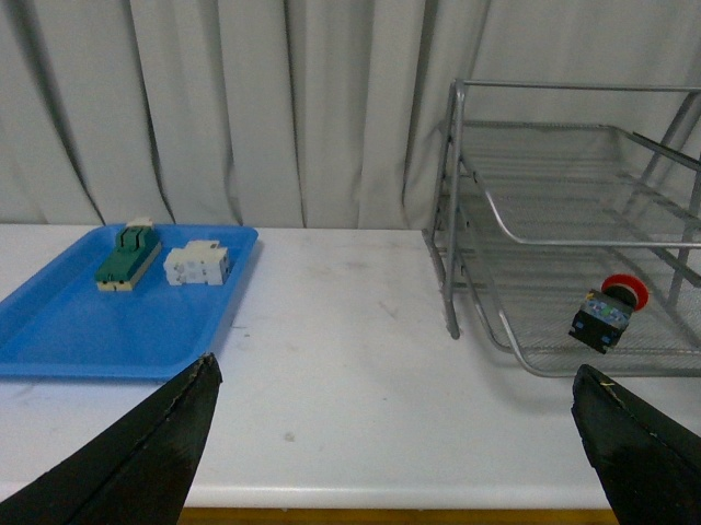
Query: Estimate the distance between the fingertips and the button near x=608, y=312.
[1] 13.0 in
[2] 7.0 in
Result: [1] 13.0 in
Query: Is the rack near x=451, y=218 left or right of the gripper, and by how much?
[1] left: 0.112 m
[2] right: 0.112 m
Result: [2] right: 0.112 m
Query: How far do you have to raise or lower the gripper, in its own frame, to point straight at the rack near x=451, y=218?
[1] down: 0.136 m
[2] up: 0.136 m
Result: [1] down: 0.136 m
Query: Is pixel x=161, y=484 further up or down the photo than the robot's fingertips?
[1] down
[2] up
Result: [1] down
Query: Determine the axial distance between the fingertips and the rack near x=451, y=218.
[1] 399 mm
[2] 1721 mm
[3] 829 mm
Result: [1] 399 mm
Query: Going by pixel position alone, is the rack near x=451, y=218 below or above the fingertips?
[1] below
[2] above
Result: [2] above
